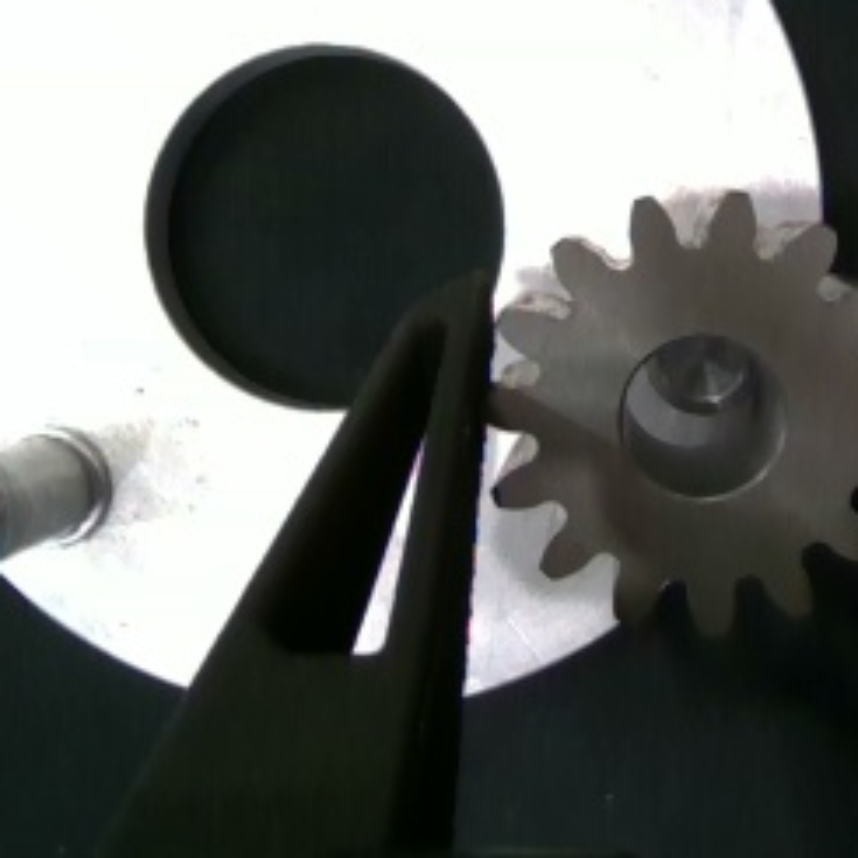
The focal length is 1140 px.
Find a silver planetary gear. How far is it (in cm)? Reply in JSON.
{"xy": [751, 443], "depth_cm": 11.7}
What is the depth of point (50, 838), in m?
0.170
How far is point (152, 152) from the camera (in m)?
0.154
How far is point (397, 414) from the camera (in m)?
0.099
